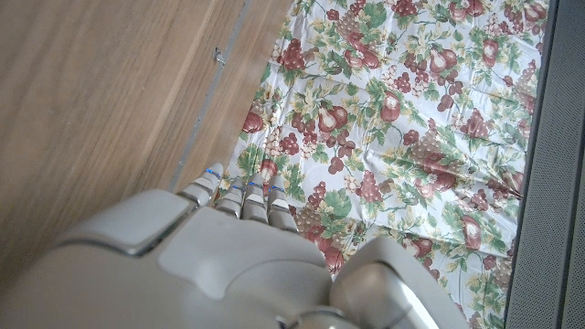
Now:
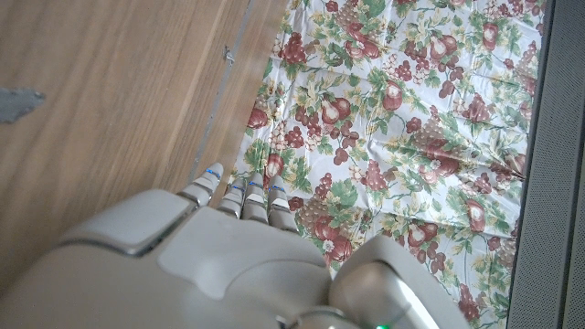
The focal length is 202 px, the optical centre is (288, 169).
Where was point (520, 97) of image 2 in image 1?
[519, 114]
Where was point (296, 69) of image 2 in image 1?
[294, 76]
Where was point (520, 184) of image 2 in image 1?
[517, 202]
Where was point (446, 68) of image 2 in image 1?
[445, 82]
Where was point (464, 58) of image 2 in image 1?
[464, 72]
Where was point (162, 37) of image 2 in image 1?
[137, 32]
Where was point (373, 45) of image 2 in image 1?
[373, 55]
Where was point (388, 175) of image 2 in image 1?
[383, 186]
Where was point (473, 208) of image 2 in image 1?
[468, 225]
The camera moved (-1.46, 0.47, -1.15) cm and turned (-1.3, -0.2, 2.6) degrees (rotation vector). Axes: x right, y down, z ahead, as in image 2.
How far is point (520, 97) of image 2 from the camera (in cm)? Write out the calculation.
Same point in image 1: (519, 114)
Lens distortion: small
With the camera's turn undone = (519, 114) rotated by (1.3, 0.2, -2.6) degrees = (519, 98)
Shift in x = 519 - 520 = -1 px, too small to triangulate
Estimated depth ≈ 62.3 cm
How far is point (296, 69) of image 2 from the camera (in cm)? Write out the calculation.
Same point in image 1: (294, 76)
Lens distortion: small, but non-square pixels can throw off triangulation
Estimated depth ≈ 56.4 cm
